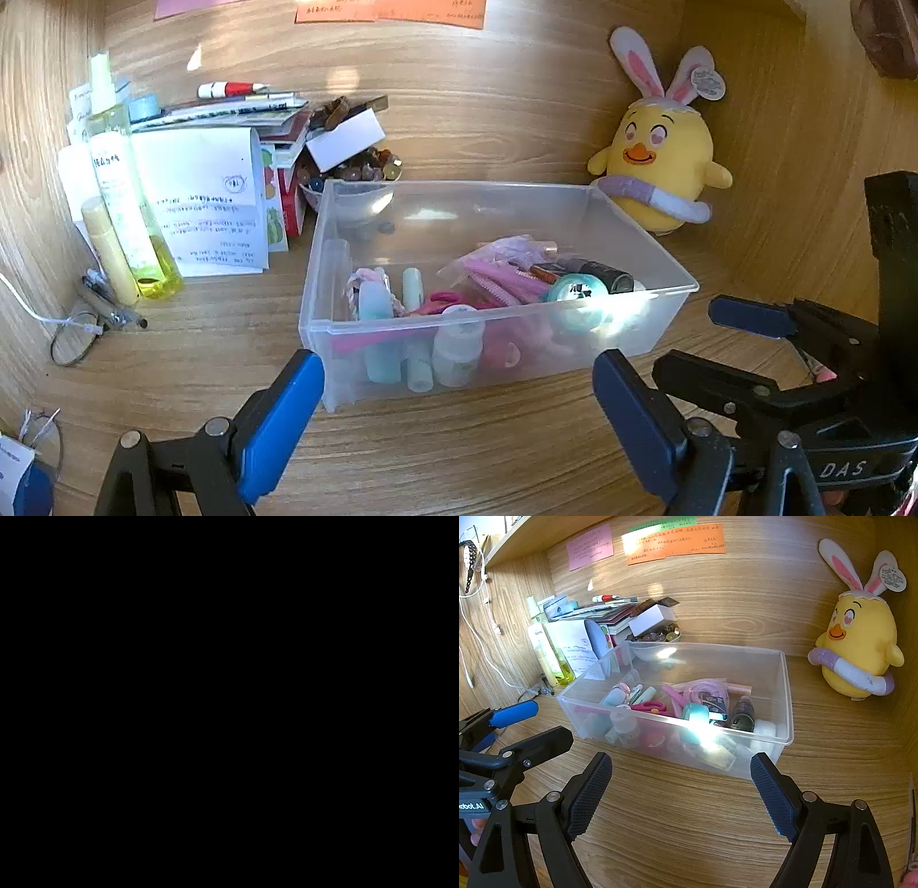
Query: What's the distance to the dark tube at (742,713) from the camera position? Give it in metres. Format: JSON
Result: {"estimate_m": 0.190}
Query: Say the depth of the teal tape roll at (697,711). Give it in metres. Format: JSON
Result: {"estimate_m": 0.186}
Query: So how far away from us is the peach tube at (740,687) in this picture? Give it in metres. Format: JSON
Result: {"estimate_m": 0.288}
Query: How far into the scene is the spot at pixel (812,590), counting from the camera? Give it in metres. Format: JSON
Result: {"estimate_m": 0.282}
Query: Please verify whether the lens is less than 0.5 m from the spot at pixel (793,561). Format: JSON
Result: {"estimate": true}
